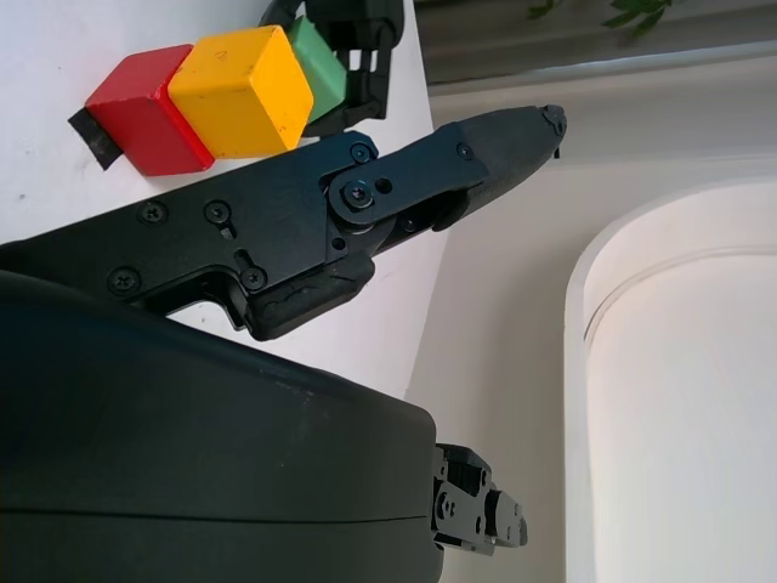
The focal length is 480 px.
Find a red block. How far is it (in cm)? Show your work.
Location: (130, 103)
Edge pixels: (134, 55), (158, 175)
Span in pixels = √((158 − 134)² + (175 − 55)²) = 122 px
Real span ≈ 6.4 cm
Depth = focal length × real span ÷ span in pixels = 480 × 6.4 ÷ 122 = 25.2 cm
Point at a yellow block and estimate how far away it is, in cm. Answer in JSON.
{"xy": [240, 90], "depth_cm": 22.5}
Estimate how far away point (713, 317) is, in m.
0.734
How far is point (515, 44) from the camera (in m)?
1.566
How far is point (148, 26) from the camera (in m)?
0.285
